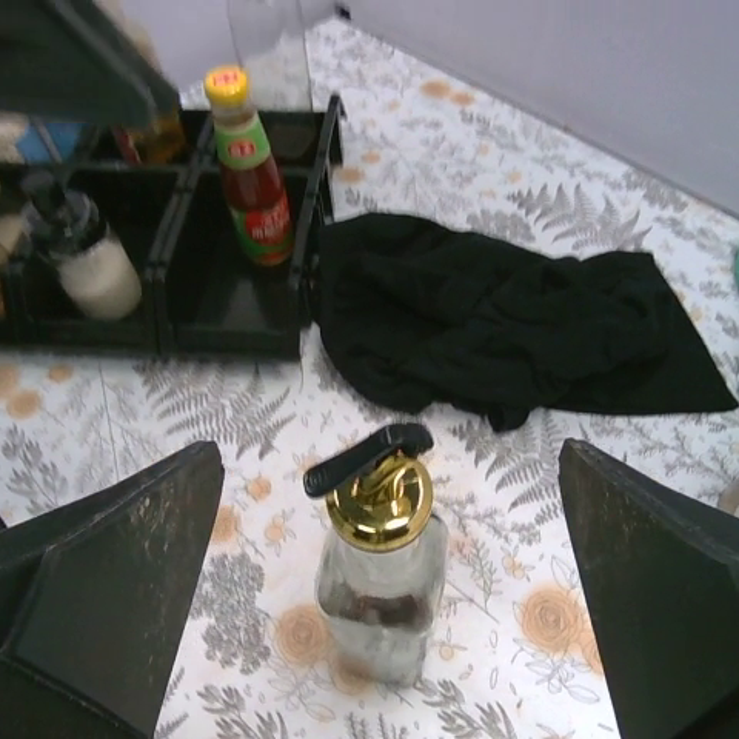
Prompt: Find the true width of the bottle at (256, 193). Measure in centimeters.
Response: 4.4 cm

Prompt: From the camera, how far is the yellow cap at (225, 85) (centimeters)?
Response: 43.7 cm

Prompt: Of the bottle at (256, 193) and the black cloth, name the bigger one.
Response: the black cloth

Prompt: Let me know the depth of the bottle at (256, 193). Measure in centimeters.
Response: 50.7 cm

